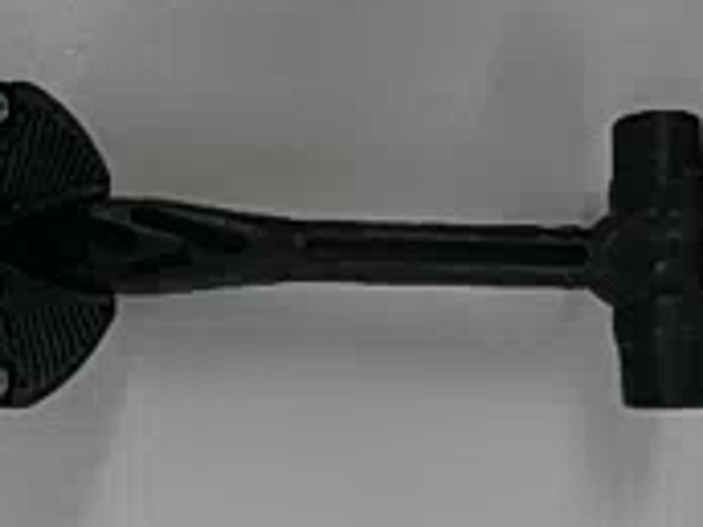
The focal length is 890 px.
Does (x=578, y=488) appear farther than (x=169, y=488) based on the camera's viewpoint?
Yes

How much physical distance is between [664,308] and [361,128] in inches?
3.55

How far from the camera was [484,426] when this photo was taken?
0.769 feet

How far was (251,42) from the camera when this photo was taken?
228 mm

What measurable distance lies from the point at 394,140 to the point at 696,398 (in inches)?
4.01

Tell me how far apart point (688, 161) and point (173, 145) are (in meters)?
0.132

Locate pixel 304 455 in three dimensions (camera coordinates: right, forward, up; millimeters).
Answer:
(-12, 223, -48)

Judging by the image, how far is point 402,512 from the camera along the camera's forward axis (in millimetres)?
228

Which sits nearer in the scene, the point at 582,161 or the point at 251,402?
the point at 251,402

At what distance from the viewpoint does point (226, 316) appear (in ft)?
0.728

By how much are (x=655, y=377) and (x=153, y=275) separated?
12.7 cm

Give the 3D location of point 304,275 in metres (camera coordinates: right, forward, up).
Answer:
(-0.010, 0.191, -0.003)

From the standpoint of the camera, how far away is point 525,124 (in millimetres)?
243

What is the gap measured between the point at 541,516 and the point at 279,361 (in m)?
0.082

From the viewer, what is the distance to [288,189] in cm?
22.7

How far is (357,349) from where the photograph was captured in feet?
0.749

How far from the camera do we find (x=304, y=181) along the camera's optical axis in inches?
8.98

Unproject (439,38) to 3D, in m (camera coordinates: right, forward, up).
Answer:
(0.024, 0.239, 0.061)

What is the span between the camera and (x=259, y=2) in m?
0.229

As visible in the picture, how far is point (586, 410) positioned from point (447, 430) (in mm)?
40

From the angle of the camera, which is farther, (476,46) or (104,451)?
(476,46)
